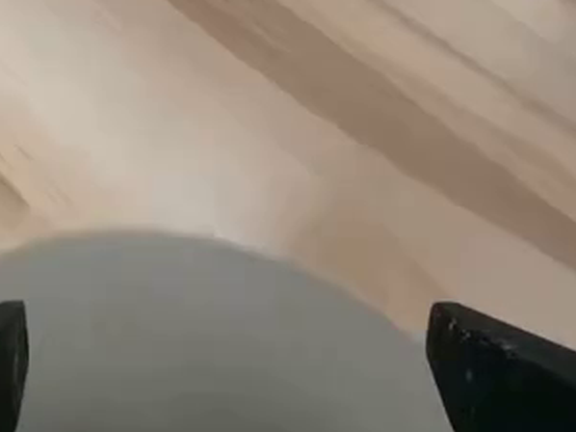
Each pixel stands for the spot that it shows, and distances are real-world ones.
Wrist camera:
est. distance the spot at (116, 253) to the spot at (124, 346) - 4.2 cm
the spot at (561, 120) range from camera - 25.8 cm
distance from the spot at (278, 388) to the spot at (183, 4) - 17.0 cm
